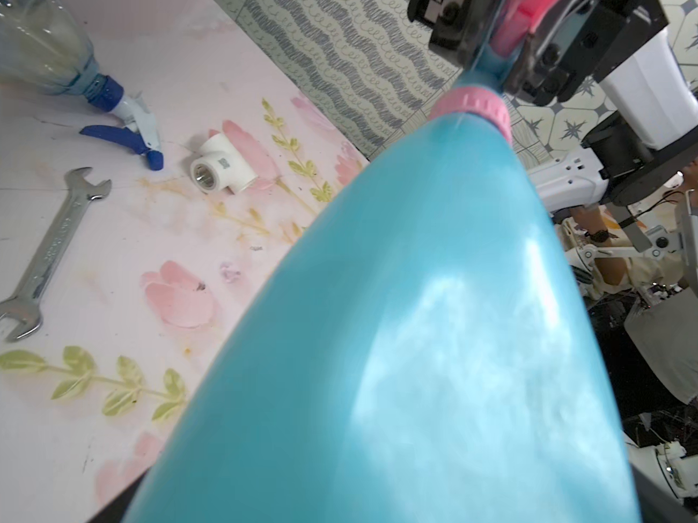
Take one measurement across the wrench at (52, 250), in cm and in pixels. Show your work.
Physical size ≈ 12.1 cm
Edge pixels: (13, 318), (92, 184)
Apparent size = √((92 - 13)² + (318 - 184)²) = 156 px
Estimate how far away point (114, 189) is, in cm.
33.8
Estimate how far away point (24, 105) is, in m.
0.32
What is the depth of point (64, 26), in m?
0.30
